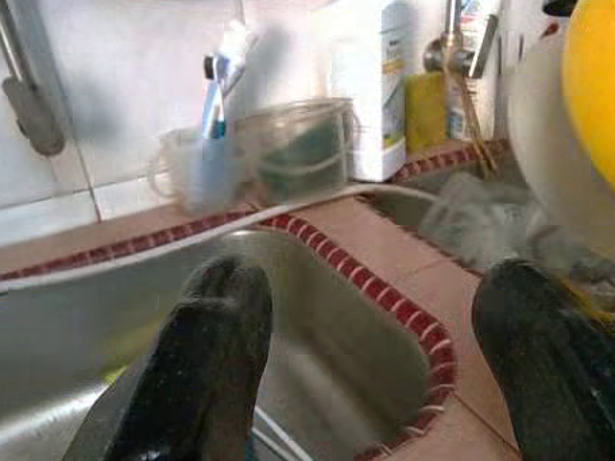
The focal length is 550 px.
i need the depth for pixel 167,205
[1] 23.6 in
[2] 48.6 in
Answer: [1]
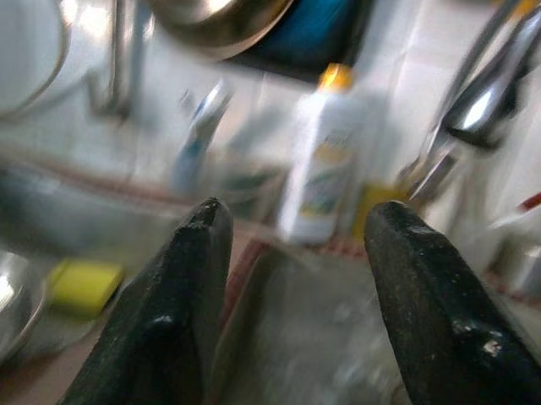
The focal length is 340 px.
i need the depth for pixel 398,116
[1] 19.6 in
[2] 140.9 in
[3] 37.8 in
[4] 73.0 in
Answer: [1]
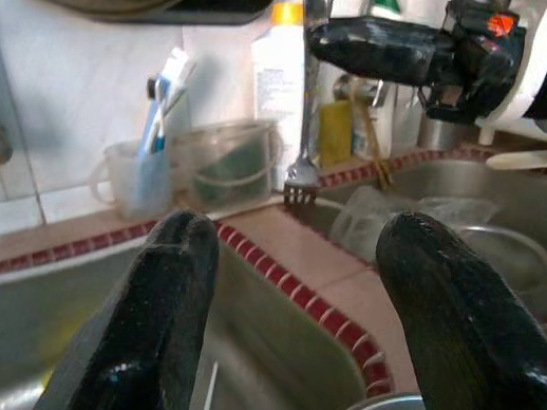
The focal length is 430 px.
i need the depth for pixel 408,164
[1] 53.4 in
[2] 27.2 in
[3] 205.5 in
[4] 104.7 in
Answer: [2]
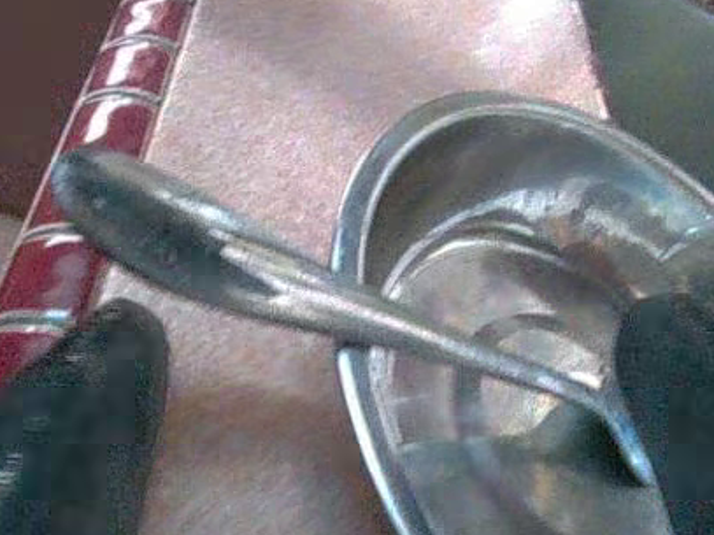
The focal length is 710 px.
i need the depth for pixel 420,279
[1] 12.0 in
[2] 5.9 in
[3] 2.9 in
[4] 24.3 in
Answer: [2]
